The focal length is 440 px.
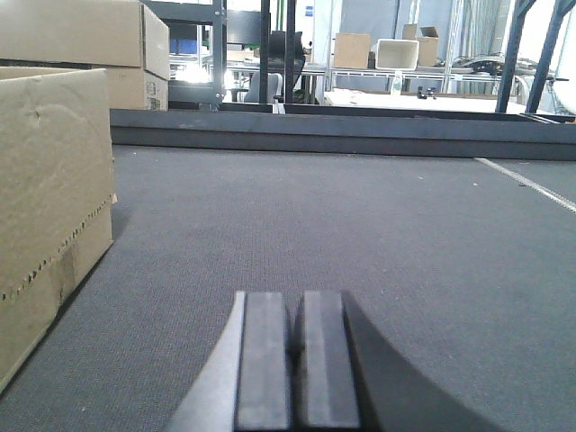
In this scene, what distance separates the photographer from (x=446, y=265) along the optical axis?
49.8 centimetres

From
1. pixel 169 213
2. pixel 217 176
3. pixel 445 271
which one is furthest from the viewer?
pixel 217 176

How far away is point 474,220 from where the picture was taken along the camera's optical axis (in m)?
0.636

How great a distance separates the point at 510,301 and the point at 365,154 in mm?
581

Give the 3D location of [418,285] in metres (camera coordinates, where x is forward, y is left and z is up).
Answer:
(0.454, -0.133, -0.087)

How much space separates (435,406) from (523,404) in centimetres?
29.5

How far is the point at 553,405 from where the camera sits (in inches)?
12.15

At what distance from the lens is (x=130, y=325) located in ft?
1.209

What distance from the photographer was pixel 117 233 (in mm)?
537

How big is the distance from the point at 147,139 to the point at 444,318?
0.725 meters

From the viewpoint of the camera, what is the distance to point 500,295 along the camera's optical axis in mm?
443

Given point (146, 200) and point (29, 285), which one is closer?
point (29, 285)

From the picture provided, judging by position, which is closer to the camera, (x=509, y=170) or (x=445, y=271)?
(x=445, y=271)

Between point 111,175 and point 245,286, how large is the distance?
192 millimetres

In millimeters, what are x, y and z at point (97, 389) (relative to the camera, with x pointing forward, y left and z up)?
(302, 129, -128)

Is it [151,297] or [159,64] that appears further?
[159,64]

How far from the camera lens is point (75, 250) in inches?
15.54

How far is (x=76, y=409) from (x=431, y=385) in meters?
0.279

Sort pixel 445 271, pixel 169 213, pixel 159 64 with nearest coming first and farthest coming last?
pixel 445 271, pixel 169 213, pixel 159 64

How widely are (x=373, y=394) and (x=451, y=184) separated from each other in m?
0.772

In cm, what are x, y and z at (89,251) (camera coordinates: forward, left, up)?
(43.4, 19.3, -5.0)

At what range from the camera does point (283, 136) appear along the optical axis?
0.954 m

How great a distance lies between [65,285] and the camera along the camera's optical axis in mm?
381
